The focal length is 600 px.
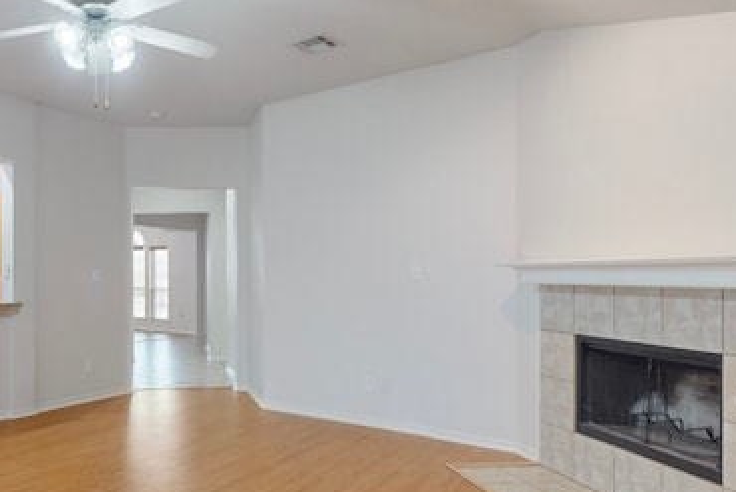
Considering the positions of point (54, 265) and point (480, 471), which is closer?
point (480, 471)

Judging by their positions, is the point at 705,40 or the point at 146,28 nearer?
the point at 146,28

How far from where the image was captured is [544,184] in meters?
4.08

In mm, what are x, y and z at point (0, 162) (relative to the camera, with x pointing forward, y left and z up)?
(4746, 3166, 729)

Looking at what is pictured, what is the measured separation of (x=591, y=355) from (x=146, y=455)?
2.94 meters

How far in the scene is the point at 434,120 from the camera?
15.4ft

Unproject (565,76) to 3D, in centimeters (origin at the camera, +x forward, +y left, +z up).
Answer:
(391, -116, 101)

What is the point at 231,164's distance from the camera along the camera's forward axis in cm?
624

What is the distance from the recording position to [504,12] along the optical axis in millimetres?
3717

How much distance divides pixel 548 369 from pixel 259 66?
2900 millimetres

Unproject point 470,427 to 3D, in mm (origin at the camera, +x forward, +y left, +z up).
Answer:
(4448, -717, -1325)

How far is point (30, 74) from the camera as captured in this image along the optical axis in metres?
4.27

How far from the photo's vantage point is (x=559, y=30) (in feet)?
12.9

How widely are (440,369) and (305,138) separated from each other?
2292mm

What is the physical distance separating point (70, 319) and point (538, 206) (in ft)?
13.8

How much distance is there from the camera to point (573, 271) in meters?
3.57

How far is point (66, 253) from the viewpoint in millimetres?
5273

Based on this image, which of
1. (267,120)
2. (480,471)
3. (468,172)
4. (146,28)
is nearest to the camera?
(146,28)

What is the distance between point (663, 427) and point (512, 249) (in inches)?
56.0

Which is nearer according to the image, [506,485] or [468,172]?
[506,485]

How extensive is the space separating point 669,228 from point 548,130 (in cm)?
103

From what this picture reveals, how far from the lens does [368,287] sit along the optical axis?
495 centimetres

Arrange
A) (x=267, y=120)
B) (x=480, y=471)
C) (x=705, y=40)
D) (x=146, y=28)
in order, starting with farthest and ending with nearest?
(x=267, y=120), (x=480, y=471), (x=705, y=40), (x=146, y=28)
